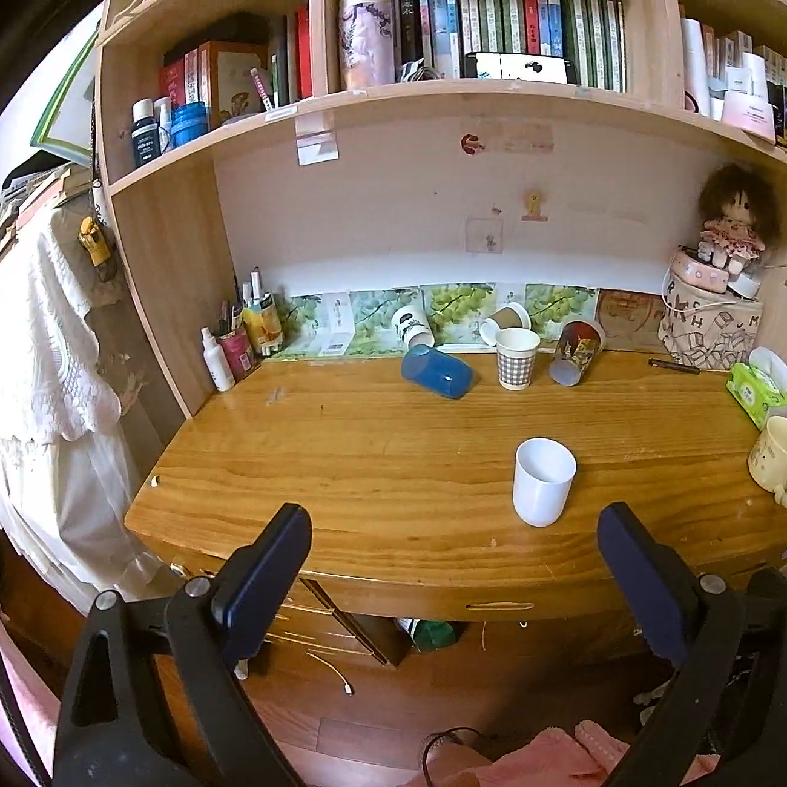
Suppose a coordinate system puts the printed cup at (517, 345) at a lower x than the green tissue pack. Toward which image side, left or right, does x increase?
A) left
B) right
B)

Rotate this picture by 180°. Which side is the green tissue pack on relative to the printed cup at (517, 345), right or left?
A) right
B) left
B)

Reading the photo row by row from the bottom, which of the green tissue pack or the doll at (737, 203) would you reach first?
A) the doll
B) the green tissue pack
B)

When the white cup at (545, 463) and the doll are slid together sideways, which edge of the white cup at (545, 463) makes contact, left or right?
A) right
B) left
A)

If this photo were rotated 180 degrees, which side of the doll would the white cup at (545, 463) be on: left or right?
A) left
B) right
B)

